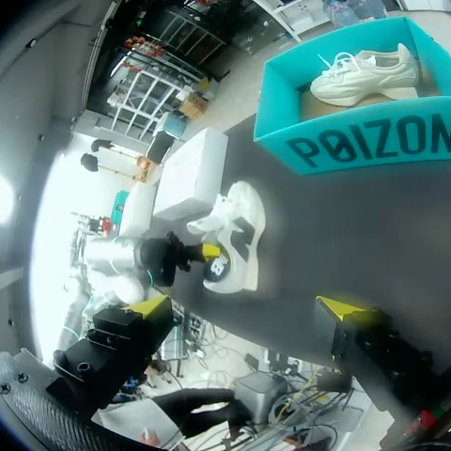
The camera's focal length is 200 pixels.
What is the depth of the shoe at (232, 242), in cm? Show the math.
Physical size: about 24.2 cm
Endpoints: (219, 195), (246, 289)
Apparent size = sqrt((246 - 219)^2 + (289 - 195)^2) = 98 px
Depth = focal length * physical size / apparent size = 200 * 24.2 / 98 = 49.4 cm
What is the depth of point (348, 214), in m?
0.345
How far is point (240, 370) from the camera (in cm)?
132.6
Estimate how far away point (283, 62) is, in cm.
37.2
